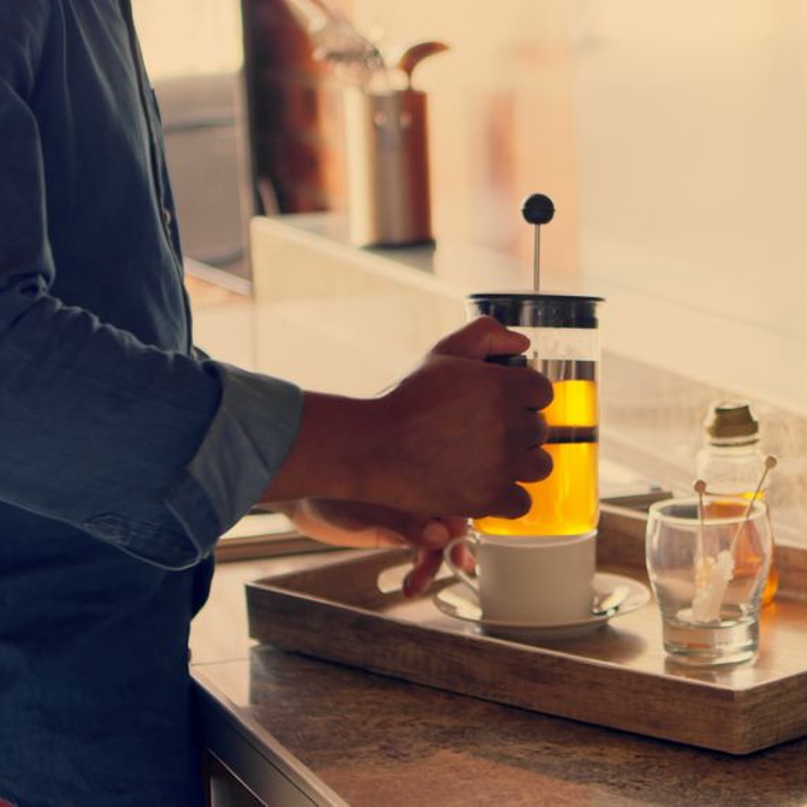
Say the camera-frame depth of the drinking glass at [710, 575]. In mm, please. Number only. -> 1681
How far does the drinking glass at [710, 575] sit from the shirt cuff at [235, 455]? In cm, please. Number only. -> 34.9
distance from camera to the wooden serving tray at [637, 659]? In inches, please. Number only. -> 67.6
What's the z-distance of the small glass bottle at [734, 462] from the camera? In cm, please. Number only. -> 187.4
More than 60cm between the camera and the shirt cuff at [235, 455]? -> Yes.
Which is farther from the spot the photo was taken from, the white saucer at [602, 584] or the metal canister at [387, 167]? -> metal canister
